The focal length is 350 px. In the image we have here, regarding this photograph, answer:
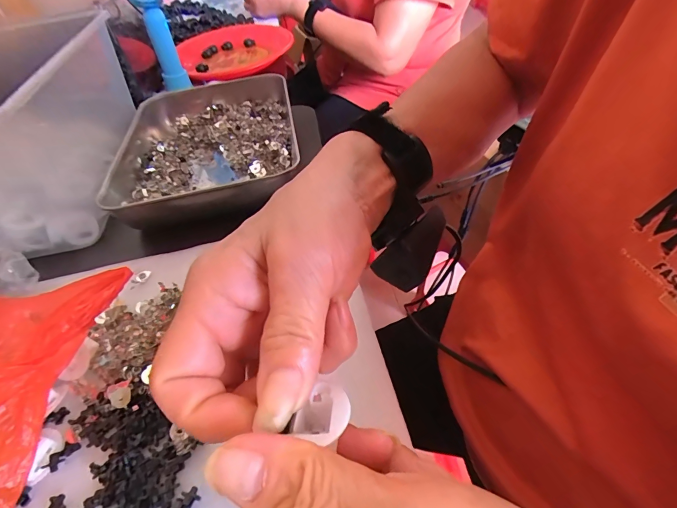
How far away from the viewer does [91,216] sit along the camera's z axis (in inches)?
14.44

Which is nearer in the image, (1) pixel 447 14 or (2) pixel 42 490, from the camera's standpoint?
(2) pixel 42 490

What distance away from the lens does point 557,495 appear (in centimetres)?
23.8

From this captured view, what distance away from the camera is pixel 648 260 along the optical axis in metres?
0.155

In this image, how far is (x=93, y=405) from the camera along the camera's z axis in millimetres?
233

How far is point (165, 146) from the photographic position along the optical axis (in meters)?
0.440

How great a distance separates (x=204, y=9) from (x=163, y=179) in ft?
2.182

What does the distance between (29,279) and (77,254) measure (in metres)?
0.067

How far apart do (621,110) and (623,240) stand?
6.5 cm

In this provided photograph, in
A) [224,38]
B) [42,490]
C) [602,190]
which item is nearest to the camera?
[602,190]

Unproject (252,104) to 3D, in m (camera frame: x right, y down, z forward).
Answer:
(-0.120, -0.208, 0.494)

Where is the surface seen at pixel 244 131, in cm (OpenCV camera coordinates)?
(-12.5, -16.2, 46.9)

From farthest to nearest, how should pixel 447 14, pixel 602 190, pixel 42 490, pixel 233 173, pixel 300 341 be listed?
pixel 447 14
pixel 233 173
pixel 42 490
pixel 602 190
pixel 300 341

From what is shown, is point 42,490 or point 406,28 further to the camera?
point 406,28

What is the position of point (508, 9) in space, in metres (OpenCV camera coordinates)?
(0.122, -0.175, 0.254)

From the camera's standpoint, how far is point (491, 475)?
29.6cm

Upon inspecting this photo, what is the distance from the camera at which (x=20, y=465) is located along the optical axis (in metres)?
0.194

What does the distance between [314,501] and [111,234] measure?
1.210 ft

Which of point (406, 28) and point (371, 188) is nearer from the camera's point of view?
point (371, 188)

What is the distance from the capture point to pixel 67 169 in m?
0.376

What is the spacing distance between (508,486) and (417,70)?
0.821 metres

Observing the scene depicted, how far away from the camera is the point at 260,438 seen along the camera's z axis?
10.9 centimetres

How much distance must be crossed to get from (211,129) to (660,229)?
0.463m
